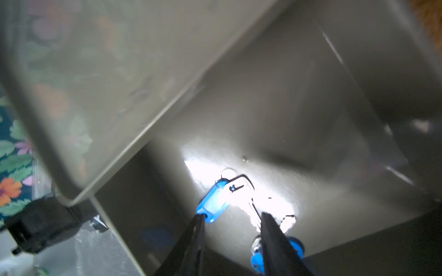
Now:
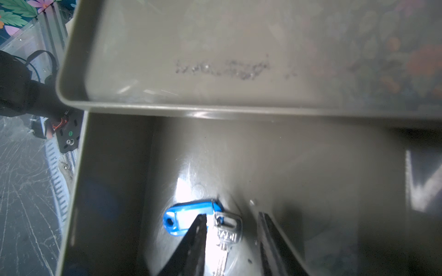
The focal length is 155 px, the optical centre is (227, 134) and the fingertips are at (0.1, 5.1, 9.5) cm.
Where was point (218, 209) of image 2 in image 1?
[225, 183]
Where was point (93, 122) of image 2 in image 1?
[101, 199]
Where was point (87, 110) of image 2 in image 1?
[91, 195]
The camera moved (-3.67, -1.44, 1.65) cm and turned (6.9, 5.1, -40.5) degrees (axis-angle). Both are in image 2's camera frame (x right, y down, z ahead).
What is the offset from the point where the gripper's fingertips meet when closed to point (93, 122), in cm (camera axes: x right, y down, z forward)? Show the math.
In image 1: (101, 199)
Lens distortion: small, but non-square pixels can throw off triangulation
Estimated depth ≈ 9.1 cm
Right of the camera = (x - centre x) · depth / focal length = (93 - 227) · 9.1 / 155 = -7.9 cm
Down from the camera = (y - centre y) · depth / focal length = (122 - 134) · 9.1 / 155 = -0.7 cm
Offset = (right, down, depth) - fingertips = (-7.9, -0.7, 9.1) - (0.1, 5.1, 9.5) = (-8.0, -5.8, -0.4) cm
Between the fingers? no
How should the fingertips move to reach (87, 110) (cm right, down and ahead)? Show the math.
In image 1: (91, 195)
Lens distortion: small, but non-square pixels can throw off triangulation
Estimated depth ≈ 8.2 cm
Right of the camera = (x - centre x) · depth / focal length = (87 - 227) · 8.2 / 155 = -7.4 cm
Down from the camera = (y - centre y) · depth / focal length = (110 - 134) · 8.2 / 155 = -1.3 cm
Offset = (right, down, depth) - fingertips = (-7.4, -1.3, 8.2) - (0.1, 5.1, 9.5) = (-7.5, -6.4, -1.3) cm
Between the fingers? no
